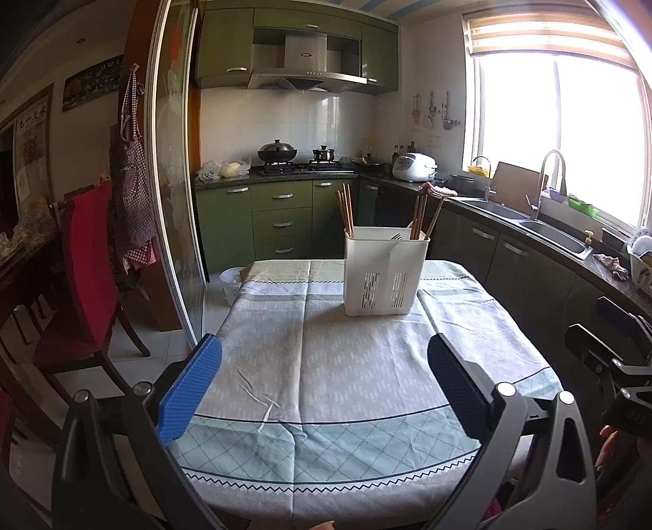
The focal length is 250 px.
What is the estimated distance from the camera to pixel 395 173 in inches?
66.47

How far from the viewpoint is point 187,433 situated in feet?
0.75

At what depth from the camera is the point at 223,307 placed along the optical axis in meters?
1.61

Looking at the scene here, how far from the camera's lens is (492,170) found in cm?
140.0

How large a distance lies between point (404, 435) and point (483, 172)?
174.1 centimetres

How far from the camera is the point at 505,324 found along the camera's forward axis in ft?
1.39

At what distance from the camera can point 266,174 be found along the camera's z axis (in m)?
1.77

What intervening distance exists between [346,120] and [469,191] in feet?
4.69

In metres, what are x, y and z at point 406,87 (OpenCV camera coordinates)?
(0.758, -1.656, 1.782)

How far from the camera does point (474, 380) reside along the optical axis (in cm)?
7.2

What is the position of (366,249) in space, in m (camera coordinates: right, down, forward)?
(0.069, -0.029, 0.400)

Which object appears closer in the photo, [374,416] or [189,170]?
[374,416]

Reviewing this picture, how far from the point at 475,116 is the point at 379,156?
106.7 cm

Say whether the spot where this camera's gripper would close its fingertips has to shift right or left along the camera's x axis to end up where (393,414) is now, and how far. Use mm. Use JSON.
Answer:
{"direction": "right", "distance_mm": 92}

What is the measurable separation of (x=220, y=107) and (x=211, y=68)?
18.89 inches

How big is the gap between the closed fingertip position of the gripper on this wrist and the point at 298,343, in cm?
28.8

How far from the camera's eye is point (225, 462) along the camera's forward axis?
207mm

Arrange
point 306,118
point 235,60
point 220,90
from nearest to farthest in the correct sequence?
point 235,60
point 220,90
point 306,118

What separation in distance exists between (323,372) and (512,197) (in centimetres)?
152.9

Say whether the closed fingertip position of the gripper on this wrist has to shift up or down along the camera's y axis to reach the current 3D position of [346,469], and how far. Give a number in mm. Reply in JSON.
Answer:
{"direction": "down", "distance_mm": 191}

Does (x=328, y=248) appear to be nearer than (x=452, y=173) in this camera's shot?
No

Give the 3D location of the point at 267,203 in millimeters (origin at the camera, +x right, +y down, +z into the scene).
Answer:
(-418, -470, 1768)

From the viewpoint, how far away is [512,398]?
5.7cm

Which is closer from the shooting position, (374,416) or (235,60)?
(374,416)

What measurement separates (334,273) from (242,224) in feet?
4.46

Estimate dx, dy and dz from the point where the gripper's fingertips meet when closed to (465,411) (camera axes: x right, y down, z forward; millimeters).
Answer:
(52, 18, -61)

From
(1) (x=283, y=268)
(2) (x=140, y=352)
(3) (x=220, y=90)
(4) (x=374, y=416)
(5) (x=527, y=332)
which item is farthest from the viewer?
(3) (x=220, y=90)
